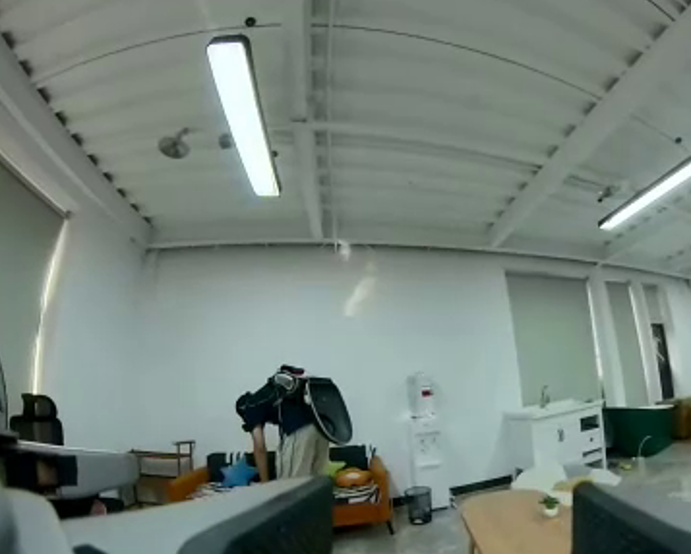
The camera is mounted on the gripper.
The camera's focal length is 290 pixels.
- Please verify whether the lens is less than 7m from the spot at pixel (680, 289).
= yes
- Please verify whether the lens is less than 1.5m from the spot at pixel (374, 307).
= no
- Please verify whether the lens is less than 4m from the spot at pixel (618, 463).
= yes
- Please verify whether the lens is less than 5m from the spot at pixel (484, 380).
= yes
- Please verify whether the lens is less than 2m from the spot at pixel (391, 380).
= no
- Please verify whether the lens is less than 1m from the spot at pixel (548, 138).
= no
